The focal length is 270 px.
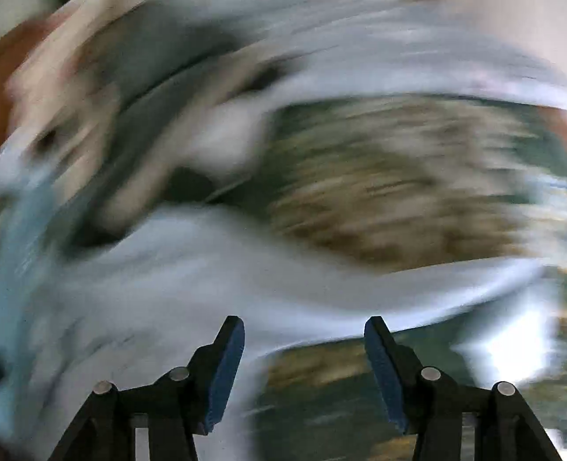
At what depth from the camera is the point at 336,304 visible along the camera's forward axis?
0.720 feet

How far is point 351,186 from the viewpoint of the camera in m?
0.29

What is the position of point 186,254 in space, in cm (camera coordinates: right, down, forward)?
(-9.8, 2.3, 26.1)

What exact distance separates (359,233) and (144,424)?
0.781ft

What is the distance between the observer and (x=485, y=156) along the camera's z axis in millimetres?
293

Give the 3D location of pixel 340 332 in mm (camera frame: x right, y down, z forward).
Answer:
(46, 84, 208)

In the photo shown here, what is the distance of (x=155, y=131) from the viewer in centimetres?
26.4

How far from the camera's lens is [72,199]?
0.754 feet

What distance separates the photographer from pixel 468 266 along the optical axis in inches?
8.23

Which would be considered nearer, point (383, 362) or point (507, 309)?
point (383, 362)

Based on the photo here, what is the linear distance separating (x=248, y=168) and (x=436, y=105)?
0.32m

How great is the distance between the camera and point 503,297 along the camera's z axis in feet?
0.65

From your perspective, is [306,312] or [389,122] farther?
[389,122]

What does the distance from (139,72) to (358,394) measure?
0.37 m

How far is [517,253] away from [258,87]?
39.9 centimetres

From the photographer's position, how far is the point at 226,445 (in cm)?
17.9

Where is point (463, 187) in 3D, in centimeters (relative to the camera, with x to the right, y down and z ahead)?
(21.4, -5.6, 27.2)

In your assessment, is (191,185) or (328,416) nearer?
(328,416)

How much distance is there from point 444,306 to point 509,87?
49.6 cm

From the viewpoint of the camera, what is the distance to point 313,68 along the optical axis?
0.39m

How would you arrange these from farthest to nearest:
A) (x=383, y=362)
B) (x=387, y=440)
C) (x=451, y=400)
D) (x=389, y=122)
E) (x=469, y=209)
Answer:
(x=389, y=122) → (x=469, y=209) → (x=387, y=440) → (x=383, y=362) → (x=451, y=400)

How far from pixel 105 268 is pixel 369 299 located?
297 millimetres

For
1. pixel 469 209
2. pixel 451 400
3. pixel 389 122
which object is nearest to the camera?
pixel 451 400
